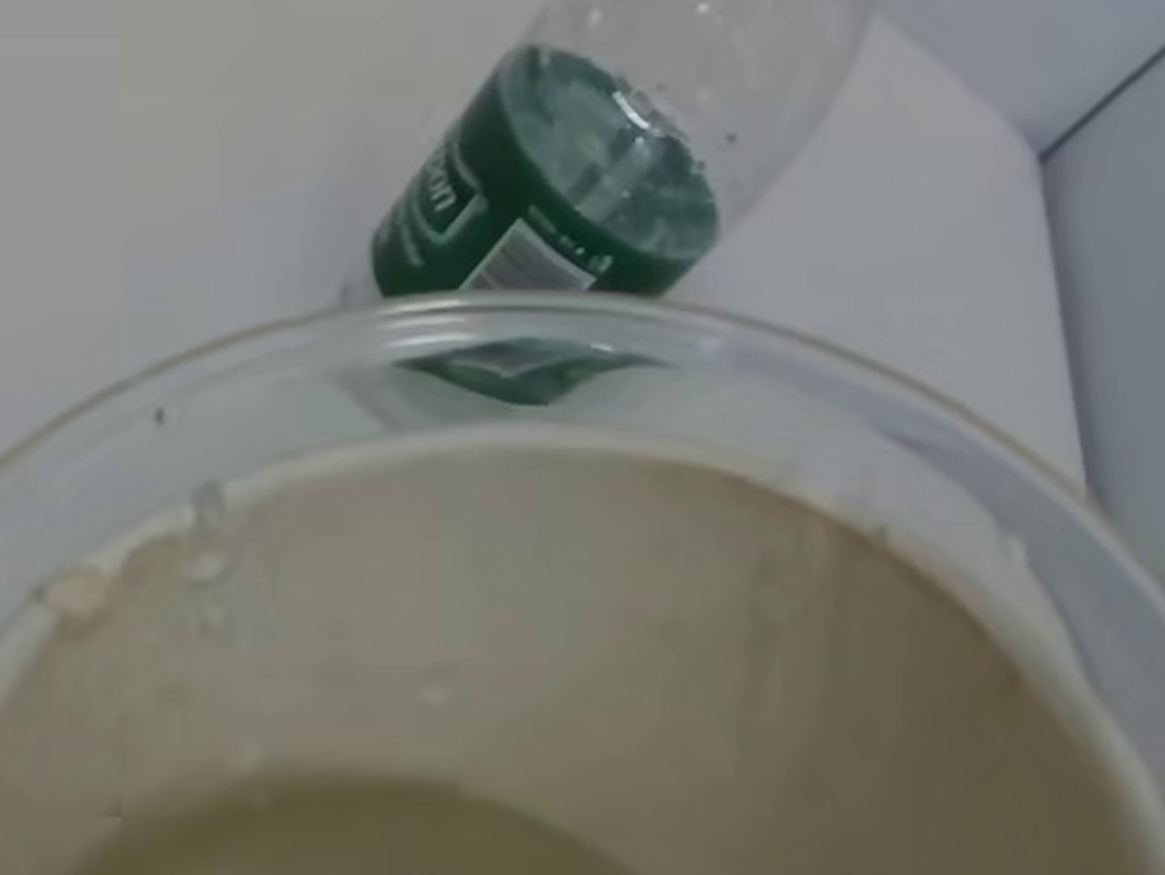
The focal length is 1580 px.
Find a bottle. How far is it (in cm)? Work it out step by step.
Pixel: (654, 98)
Edge pixels: (508, 56), (725, 228)
Span in pixels = sqrt((725 - 508)^2 + (228 - 56)^2) = 277 px
True span ≈ 6.0 cm
Distance from the camera = focal length * true span / span in pixels = 1580 * 6.0 / 277 = 34.2 cm
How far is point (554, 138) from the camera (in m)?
0.326
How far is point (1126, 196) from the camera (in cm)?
64.5
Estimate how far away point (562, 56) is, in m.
0.329
